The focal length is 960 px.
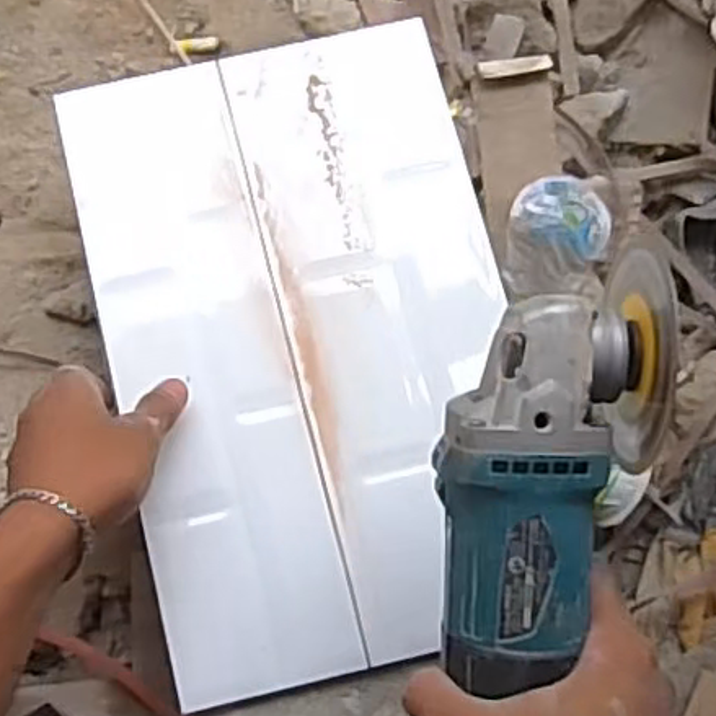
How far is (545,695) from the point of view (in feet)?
1.290

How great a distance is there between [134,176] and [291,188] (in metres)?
0.102

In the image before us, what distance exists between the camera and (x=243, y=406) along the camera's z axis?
0.587 metres

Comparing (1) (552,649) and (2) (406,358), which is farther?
(2) (406,358)

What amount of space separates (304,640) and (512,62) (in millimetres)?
442

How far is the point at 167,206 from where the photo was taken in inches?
24.41

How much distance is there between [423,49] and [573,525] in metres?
0.373

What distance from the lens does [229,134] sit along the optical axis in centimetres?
63.1

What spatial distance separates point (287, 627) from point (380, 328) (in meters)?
0.190

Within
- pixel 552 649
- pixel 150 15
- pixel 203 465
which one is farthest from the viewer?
pixel 150 15

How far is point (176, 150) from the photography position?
2.066 ft

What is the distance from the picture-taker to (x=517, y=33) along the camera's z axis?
0.756 meters

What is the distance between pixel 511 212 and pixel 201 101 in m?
0.238

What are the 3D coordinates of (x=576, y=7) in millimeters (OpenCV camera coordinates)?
(162, -263, 760)

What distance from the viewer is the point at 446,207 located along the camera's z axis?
625 mm

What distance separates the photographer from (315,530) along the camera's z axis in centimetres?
57.2

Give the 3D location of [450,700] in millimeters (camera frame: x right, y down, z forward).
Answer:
(38, 143, 400)

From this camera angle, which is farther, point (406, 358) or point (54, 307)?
point (54, 307)

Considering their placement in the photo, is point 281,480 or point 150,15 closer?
point 281,480

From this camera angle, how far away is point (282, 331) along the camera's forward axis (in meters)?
0.599

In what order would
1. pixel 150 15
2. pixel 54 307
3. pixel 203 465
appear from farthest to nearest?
pixel 150 15 → pixel 54 307 → pixel 203 465

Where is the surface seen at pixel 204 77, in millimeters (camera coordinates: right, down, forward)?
(-103, -184, 640)

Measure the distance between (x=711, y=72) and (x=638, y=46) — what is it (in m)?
0.057
